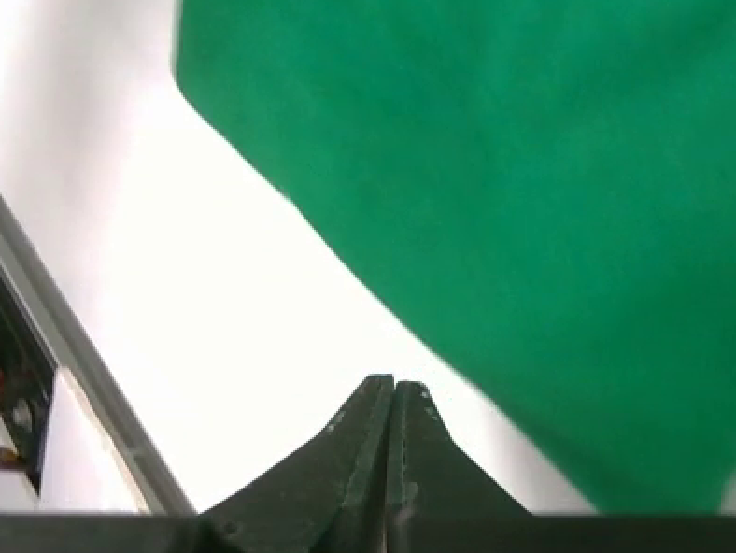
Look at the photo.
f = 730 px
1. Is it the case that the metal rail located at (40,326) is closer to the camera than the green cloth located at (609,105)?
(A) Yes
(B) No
B
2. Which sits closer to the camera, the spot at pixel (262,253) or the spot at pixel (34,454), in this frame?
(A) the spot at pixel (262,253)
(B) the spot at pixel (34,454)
A
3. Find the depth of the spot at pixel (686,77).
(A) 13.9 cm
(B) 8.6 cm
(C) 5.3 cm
A
